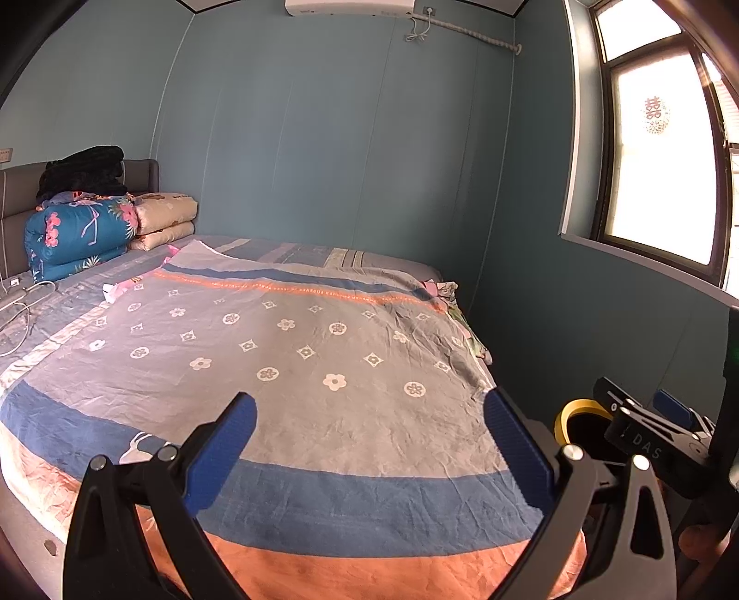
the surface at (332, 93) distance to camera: 1435 millimeters
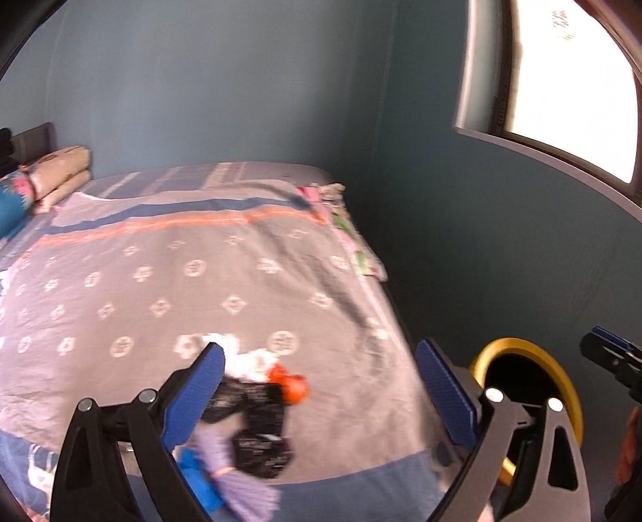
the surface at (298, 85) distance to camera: 1244 millimeters
